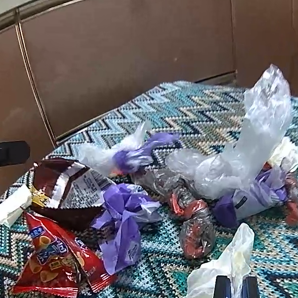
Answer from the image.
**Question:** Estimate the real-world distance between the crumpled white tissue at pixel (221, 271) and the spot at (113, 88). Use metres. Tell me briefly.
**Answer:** About 0.616 m, straight-line.

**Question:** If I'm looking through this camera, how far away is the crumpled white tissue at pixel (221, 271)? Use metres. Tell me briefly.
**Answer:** Its depth is about 0.114 m.

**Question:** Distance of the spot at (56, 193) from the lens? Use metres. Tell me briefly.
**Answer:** I'd say 0.260 m.

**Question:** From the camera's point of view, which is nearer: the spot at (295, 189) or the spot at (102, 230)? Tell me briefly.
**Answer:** Closer: the spot at (295, 189)

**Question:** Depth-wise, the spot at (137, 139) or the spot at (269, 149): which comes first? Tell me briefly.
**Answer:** The spot at (269, 149).

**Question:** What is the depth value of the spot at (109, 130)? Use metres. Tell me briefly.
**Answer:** Its depth is about 0.490 m.

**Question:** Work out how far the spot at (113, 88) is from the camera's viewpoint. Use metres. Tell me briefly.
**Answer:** That's 0.679 m.

